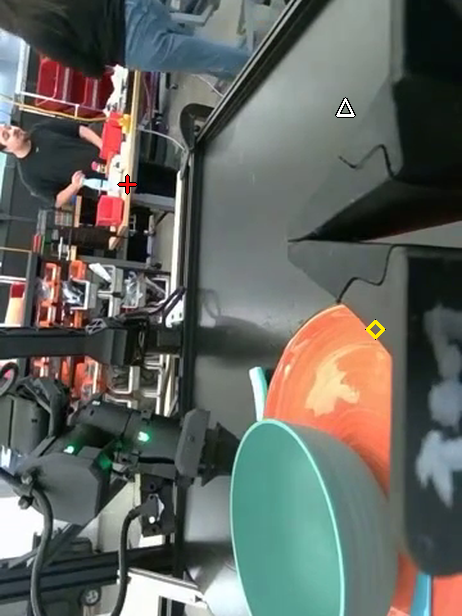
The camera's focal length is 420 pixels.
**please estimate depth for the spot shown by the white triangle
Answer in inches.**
14.7 in

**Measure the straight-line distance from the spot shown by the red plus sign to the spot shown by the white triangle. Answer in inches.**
71.1 in

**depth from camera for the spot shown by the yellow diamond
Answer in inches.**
2.4 in

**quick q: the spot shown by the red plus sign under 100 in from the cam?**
yes

